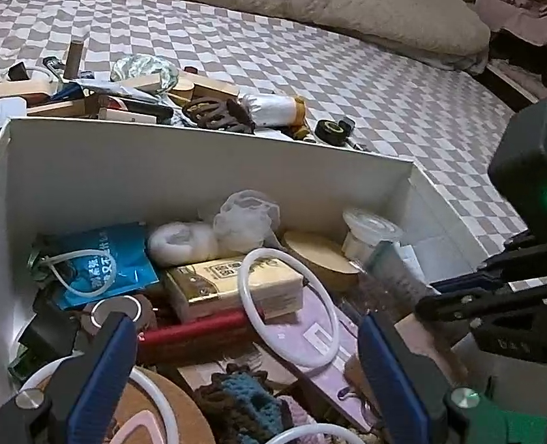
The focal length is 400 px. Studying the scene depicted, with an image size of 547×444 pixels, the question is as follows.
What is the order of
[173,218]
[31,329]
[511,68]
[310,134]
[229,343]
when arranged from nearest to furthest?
[31,329] → [229,343] → [173,218] → [310,134] → [511,68]

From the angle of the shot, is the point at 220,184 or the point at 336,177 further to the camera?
the point at 336,177

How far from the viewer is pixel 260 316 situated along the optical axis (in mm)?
218

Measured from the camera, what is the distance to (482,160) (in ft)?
2.49

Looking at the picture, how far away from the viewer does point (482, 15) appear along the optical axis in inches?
52.25

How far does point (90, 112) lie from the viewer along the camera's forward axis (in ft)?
1.18

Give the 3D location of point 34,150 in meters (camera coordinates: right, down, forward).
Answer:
(-0.136, -0.041, 0.197)

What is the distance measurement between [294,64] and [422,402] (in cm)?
80.3

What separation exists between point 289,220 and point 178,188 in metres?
0.09

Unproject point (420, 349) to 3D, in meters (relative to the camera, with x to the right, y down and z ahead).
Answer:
(0.095, 0.081, 0.236)

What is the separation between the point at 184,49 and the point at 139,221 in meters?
0.52

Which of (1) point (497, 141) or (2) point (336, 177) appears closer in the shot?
(2) point (336, 177)

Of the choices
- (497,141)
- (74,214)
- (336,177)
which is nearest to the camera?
(74,214)

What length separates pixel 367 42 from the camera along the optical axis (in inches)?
46.31

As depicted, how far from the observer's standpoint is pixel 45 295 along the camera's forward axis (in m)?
0.21

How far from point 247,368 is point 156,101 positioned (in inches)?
11.64

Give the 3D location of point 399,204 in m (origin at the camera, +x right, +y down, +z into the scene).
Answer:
(0.109, -0.015, 0.332)

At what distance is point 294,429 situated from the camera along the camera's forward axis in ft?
0.56

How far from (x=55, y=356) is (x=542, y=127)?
0.825 ft

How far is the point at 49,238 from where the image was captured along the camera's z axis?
0.775 feet

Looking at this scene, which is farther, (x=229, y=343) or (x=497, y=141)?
(x=497, y=141)

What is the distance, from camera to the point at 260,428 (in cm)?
17.5

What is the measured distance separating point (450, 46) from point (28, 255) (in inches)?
57.01
